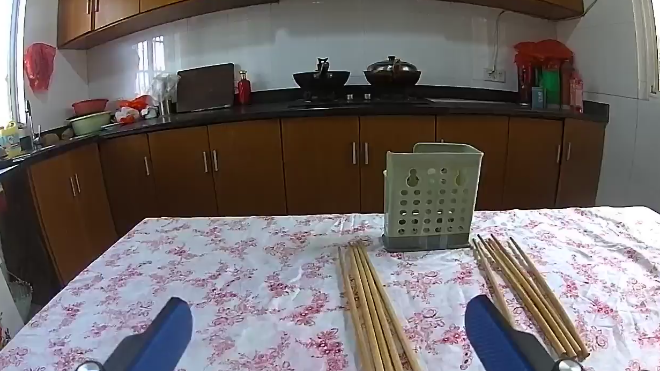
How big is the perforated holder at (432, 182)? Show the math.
Real size ≈ 15.5 cm
Edge pixels: (431, 249), (434, 142)
Size in the image = √((434 - 431)² + (249 - 142)²) = 107 px
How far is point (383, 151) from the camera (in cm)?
156.8
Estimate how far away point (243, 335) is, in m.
0.302
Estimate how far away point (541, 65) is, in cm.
167.8
